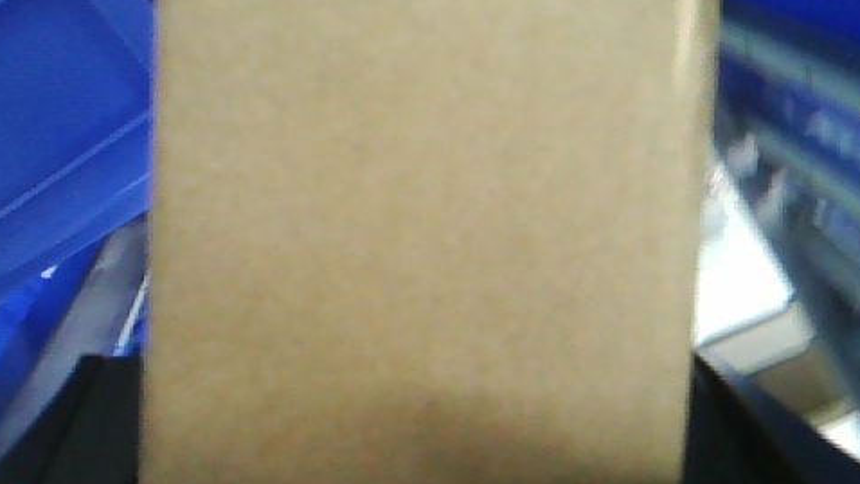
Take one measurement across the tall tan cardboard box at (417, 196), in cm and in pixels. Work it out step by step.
Real size ≈ 4.9 cm
Edge pixels: (159, 188), (696, 206)
Size in the image = √((696 − 159)² + (206 − 188)²) = 537 px
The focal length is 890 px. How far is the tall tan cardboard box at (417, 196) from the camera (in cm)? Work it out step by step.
Distance from the camera = focal length × real size ÷ size in the image = 890 × 4.9 ÷ 537 = 8.1 cm
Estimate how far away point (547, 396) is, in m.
0.082
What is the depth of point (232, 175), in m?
0.082
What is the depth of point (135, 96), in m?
0.416
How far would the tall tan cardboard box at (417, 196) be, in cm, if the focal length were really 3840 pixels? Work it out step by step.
Distance from the camera = focal length × real size ÷ size in the image = 3840 × 4.9 ÷ 537 = 35.0 cm
